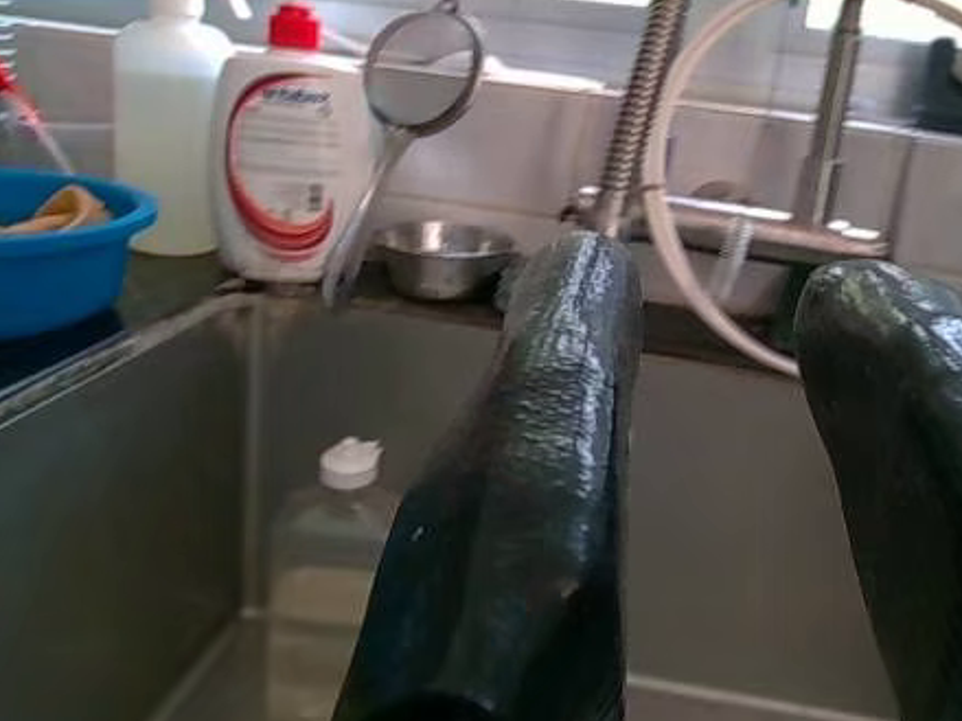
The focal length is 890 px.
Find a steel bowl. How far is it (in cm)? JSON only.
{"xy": [437, 259], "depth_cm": 50.4}
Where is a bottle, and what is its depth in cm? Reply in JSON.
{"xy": [329, 529], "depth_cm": 46.3}
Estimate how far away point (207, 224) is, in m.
0.528
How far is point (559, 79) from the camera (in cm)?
55.2
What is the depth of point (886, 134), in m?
0.496
